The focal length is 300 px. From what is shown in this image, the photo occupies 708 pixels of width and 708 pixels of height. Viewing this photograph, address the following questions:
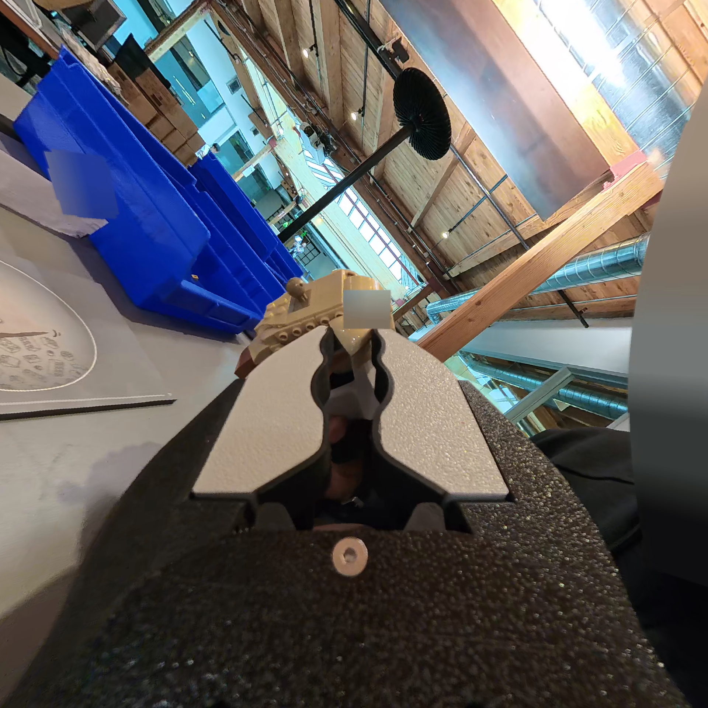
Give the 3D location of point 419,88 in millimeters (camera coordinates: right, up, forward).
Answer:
(296, 1192, 1334)

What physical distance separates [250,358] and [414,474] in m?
0.14

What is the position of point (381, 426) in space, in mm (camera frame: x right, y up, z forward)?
(7, -19, 78)

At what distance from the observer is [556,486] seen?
64 millimetres

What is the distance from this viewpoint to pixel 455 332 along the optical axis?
1766 mm

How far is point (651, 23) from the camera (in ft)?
4.12

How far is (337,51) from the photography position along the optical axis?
436.7cm

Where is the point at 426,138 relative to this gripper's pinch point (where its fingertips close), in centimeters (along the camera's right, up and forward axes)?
(36.7, 108.6, 136.6)

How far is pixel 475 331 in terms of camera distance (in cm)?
177.4

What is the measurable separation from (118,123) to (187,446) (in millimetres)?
379

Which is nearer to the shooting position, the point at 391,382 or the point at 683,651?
the point at 391,382

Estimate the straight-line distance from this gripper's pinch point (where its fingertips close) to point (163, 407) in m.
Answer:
0.17

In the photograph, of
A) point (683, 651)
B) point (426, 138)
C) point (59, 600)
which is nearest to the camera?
point (59, 600)

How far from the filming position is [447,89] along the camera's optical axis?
1849 millimetres

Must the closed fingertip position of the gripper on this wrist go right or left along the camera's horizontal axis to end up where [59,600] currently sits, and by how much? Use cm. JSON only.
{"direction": "left", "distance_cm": 10.9}

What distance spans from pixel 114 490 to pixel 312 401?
0.14 m

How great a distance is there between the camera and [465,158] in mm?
3755

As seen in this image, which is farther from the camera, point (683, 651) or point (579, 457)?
point (579, 457)

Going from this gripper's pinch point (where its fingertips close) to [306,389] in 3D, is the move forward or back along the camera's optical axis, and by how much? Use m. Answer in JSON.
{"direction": "back", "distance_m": 0.053}

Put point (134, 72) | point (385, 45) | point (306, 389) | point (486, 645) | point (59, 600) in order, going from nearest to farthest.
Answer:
point (486, 645), point (306, 389), point (59, 600), point (134, 72), point (385, 45)

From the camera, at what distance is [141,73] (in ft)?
6.54

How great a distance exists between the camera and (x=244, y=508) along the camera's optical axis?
61 mm

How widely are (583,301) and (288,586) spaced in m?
4.57

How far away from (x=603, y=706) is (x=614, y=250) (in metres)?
2.75

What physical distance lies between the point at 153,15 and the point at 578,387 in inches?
333.14

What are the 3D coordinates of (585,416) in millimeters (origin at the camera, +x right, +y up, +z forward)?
(3053, -820, 3919)

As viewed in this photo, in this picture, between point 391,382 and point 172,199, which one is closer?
point 391,382
